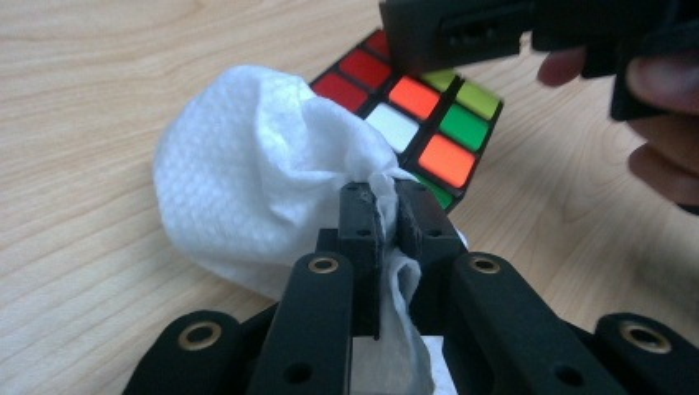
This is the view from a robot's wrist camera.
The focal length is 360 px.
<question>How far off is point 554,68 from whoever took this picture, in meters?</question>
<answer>Point 554,68 sits about 0.155 m away.</answer>
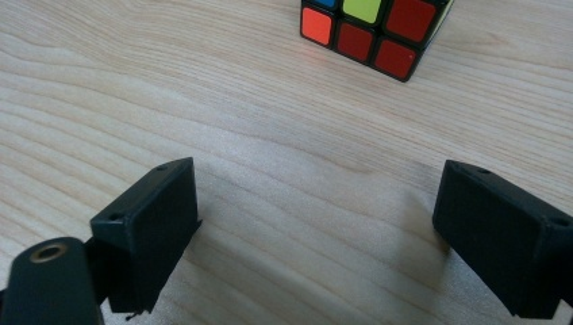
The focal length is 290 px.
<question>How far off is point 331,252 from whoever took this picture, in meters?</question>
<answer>Point 331,252 sits about 0.095 m away.</answer>
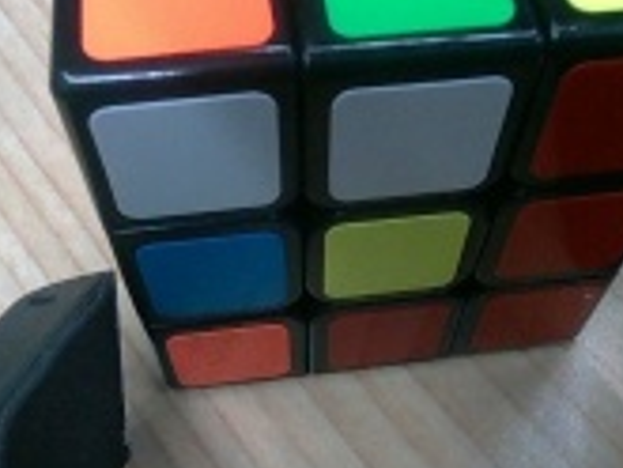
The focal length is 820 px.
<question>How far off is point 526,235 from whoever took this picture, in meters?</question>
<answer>Point 526,235 sits about 0.076 m away.</answer>
